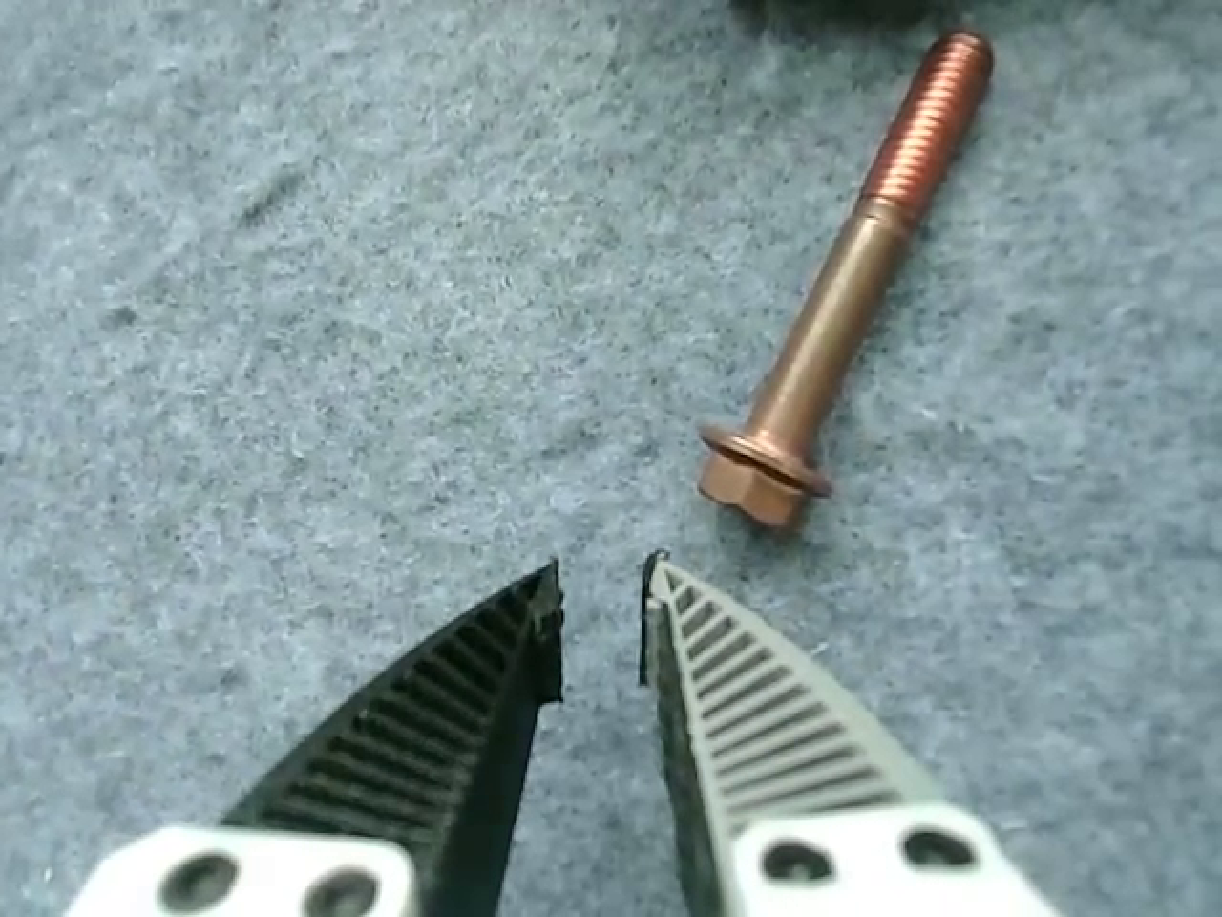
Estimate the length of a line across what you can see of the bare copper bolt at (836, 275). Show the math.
Actual size ≈ 6.9 cm
Edge pixels: (745, 512), (915, 74)
Size in pixels = sqrt((915 - 745)^2 + (512 - 74)^2) = 470 px
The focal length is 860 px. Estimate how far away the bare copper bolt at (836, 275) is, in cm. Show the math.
Depth = focal length * actual size / size in pixels = 860 * 6.9 / 470 = 12.6 cm
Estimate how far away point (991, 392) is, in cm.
12.4
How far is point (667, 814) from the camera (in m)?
0.136
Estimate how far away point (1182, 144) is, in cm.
11.8
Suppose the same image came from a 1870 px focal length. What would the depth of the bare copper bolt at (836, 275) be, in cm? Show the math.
Depth = focal length * actual size / size in pixels = 1870 * 6.9 / 470 = 27.5 cm
